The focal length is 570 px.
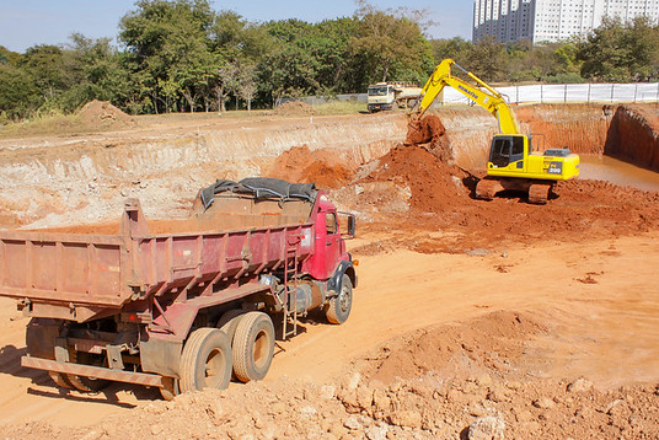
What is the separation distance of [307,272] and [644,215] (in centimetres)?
1508

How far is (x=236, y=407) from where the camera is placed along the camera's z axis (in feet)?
20.3

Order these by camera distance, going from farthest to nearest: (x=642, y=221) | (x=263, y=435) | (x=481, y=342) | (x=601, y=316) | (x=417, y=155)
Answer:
(x=417, y=155)
(x=642, y=221)
(x=601, y=316)
(x=481, y=342)
(x=263, y=435)

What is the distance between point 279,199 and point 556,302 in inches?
234

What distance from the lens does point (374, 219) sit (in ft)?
65.1

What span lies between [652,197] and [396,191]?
36.3ft

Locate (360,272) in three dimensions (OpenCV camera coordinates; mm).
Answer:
(761, 1261, 13675)

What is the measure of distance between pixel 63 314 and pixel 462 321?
21.9 feet

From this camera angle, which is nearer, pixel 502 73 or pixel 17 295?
pixel 17 295

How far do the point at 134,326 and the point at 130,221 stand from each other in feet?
4.63

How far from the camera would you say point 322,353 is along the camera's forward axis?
349 inches

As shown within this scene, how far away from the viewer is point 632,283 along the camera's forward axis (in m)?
12.4

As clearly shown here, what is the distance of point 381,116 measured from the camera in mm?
34276

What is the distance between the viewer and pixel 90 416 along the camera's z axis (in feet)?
22.4

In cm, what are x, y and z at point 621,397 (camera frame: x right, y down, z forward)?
(316, 192, 598)

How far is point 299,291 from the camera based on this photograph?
347 inches

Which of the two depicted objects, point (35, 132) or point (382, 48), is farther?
point (382, 48)

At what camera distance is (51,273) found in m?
6.13

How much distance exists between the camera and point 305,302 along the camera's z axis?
349 inches

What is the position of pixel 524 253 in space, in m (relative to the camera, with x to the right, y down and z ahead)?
(5.40, 0.94, 15.52)

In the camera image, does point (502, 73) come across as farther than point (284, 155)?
Yes

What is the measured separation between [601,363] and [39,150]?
692 inches

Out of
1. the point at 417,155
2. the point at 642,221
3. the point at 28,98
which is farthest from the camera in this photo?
the point at 28,98
